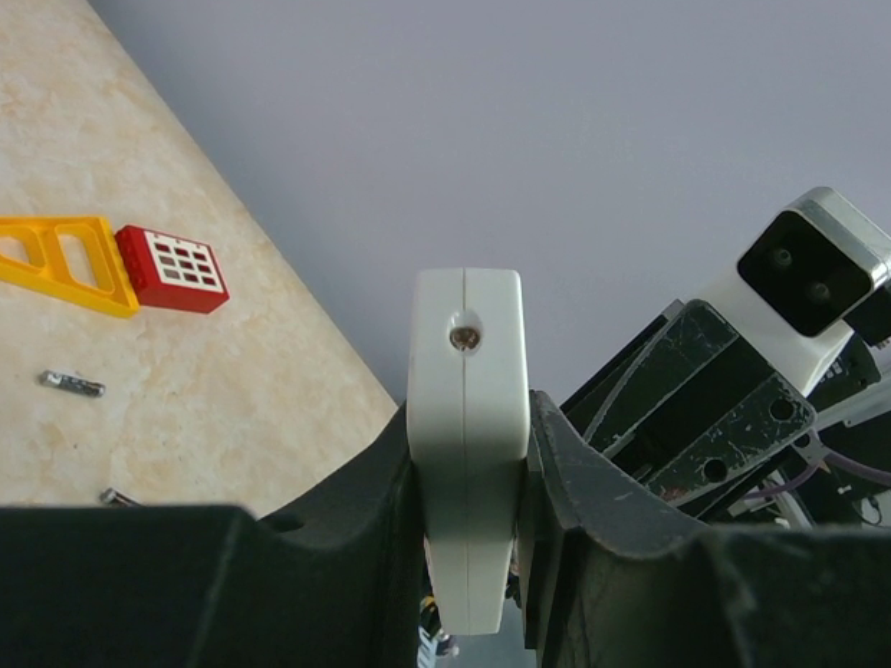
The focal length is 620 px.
Tell me the distance from the viewpoint to the red block. Measure in centimetres. Return JSON. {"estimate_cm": 56.3}
Grasp planning: width of the red block (centimetres)? Return JSON. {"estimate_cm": 9.3}
